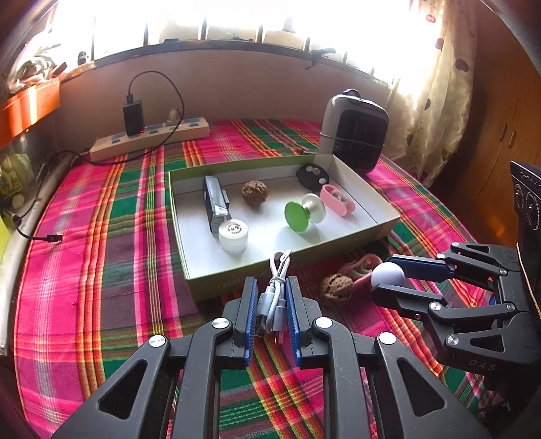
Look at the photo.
> Which way would a fan aimed from the pink clip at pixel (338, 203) at the white cap at pixel (233, 230) push the air, left or right as seen by the camera?
left
> Which way would you flick the pink clip, right or left from the camera's view, to shrink its gap to the brown wrinkled walnut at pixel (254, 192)?
left
> If an object sitting exactly at the photo's centre swapped places with the pink-and-green plaid cloth at pixel (96, 293), which way would that object move, left or right?
left
